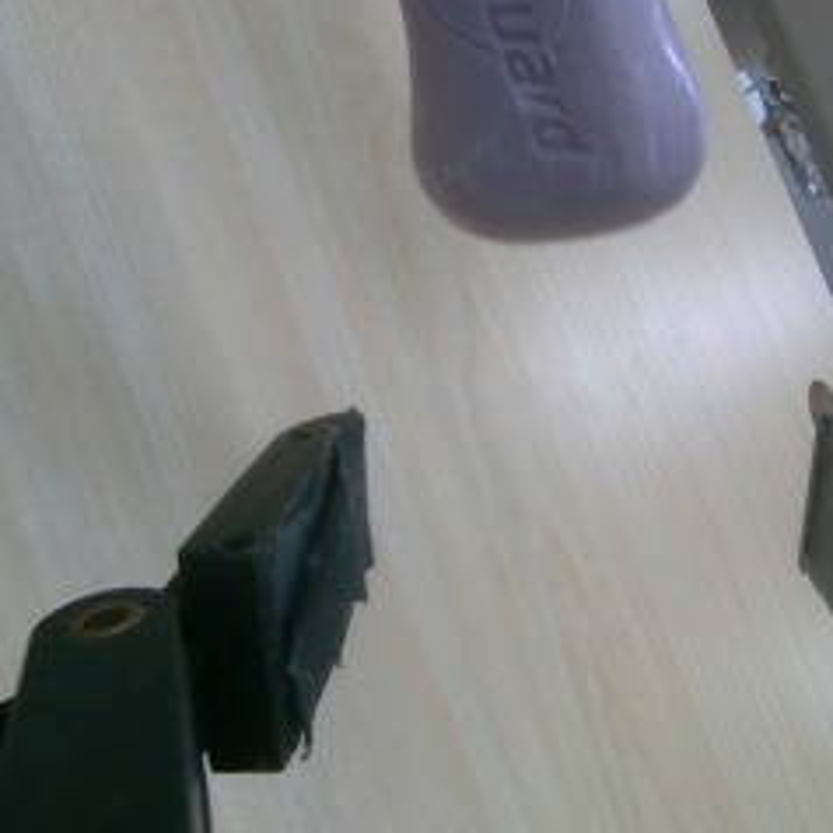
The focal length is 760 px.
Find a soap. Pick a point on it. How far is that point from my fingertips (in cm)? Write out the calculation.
Where the fingertips would meet: pixel (577, 456), depth ~ 11.2 cm
Soap: pixel (554, 110), depth ~ 11.9 cm
Forward = object depth - fingertip depth = 11.9 - 11.2 = 0.7 cm
Right of the fingertips ~ -0.3 cm
Down from the fingertips ~ -5.4 cm
Straight-line distance = sqrt(forward**2 + right**2 + down**2) = sqrt(0.7**2 + (-0.3)**2 + (-5.4)**2) = 5.5 cm
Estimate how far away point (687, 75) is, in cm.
12.4
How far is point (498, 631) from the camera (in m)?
0.234
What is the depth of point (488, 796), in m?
0.214
